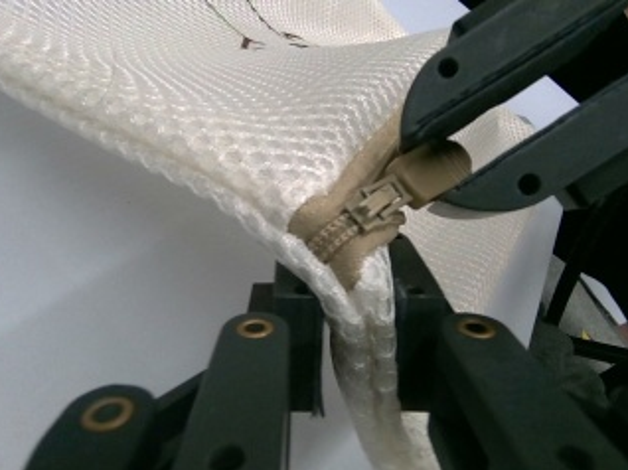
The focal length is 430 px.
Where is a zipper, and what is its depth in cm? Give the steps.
Pixel: (427, 170)
Edges: (314, 254), (459, 145)
Span in pixels = √((459 − 314)² + (254 − 145)²) = 181 px
True span ≈ 3.2 cm
Depth = focal length × true span / span in pixels = 430 × 3.2 / 181 = 7.6 cm
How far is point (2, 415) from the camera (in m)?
0.089
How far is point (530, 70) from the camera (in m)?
0.066
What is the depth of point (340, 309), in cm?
7.3
